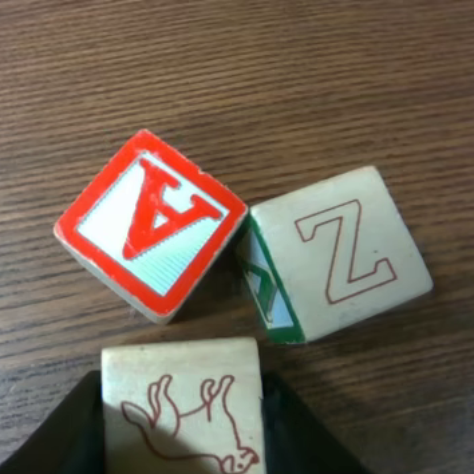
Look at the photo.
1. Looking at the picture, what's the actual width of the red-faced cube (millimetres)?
30 mm.
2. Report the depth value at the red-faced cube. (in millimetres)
89 mm.
